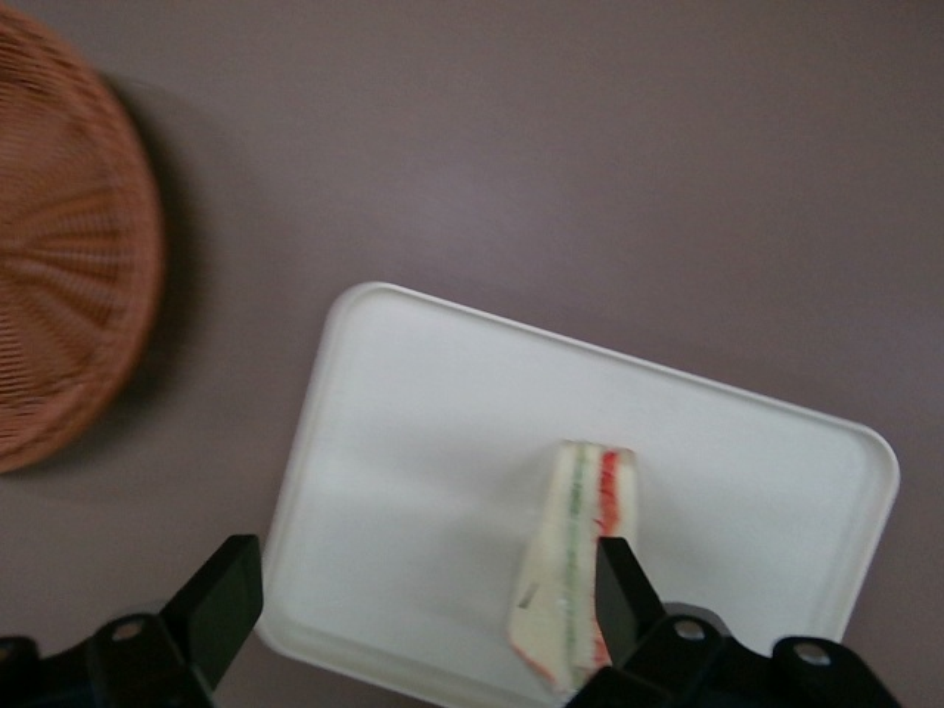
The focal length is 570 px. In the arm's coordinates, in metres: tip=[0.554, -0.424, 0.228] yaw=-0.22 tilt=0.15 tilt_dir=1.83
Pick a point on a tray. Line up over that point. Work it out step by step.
Tray: at (444, 428)
Spot straight below the gripper: (478, 428)
Error right in the image ~ -0.023 m
Error up in the image ~ 0.000 m
Image right, in the arm's axes = (cos(yaw), sin(yaw)) = (cos(-0.22), sin(-0.22)) = (0.976, -0.218)
Image up, in the arm's axes = (-sin(yaw), cos(yaw)) = (0.218, 0.976)
Move = error right * image right + error up * image up = -0.023 * (0.976, -0.218) + 0.000 * (0.218, 0.976) = (-0.022, 0.005) m
New position = tip + move = (0.554, -0.424) + (-0.022, 0.005) = (0.532, -0.419) m
Length of the move = sqrt((-0.022)**2 + 0.005**2) = 0.023 m
Lined up to begin with (within 0.02 m)? 0.023 >= 0.02, so no
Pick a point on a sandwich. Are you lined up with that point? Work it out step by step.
Sandwich: at (568, 561)
Spot straight below the gripper: (478, 428)
Error right in the image ~ 0.054 m
Error up in the image ~ -0.068 m
Image right, in the arm's axes = (cos(yaw), sin(yaw)) = (cos(-0.22), sin(-0.22)) = (0.976, -0.218)
Image up, in the arm's axes = (-sin(yaw), cos(yaw)) = (0.218, 0.976)
Move = error right * image right + error up * image up = 0.054 * (0.976, -0.218) + (-0.068) * (0.218, 0.976) = (0.038, -0.078) m
New position = tip + move = (0.554, -0.424) + (0.038, -0.078) = (0.592, -0.502) m
Length of the move = sqrt(0.038**2 + (-0.078)**2) = 0.087 m
Lined up (within 0.02 m)? 0.087 >= 0.02, so no
